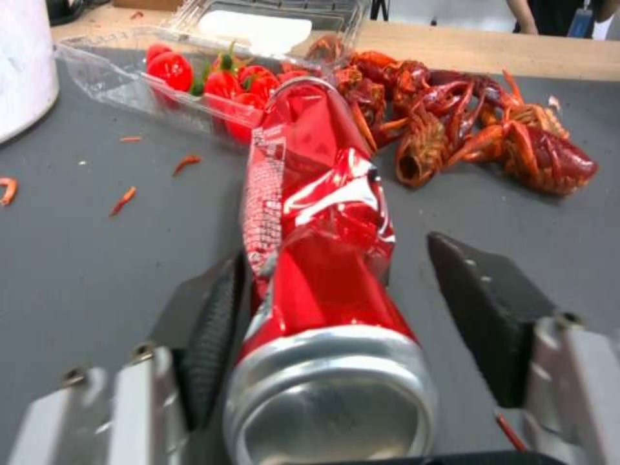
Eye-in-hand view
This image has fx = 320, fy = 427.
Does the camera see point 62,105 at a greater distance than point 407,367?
Yes
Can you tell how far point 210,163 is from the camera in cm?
20.6
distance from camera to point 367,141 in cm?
21.4
